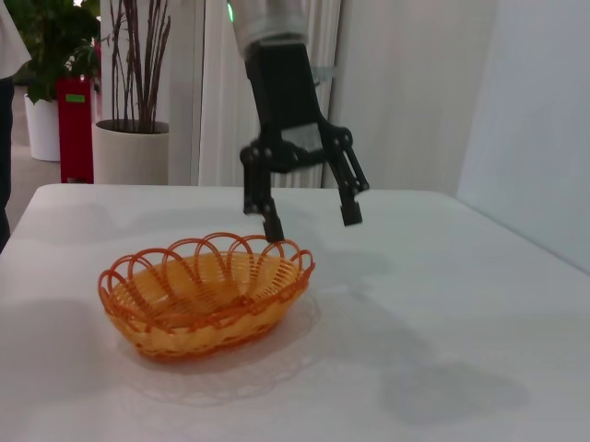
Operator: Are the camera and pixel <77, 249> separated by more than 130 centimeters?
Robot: No
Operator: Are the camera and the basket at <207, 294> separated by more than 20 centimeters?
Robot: Yes
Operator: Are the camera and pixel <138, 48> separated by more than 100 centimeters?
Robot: Yes
